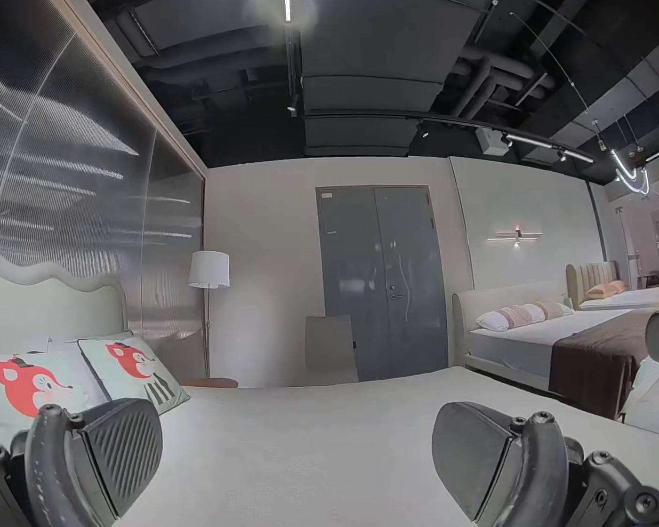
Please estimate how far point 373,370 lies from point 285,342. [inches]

41.0 inches.

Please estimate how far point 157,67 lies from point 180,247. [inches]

82.3 inches.

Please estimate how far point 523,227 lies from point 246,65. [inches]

164.6 inches.

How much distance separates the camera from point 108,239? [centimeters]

127.5 centimeters.

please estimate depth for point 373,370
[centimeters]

284.0 centimeters.

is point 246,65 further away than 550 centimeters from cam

No.

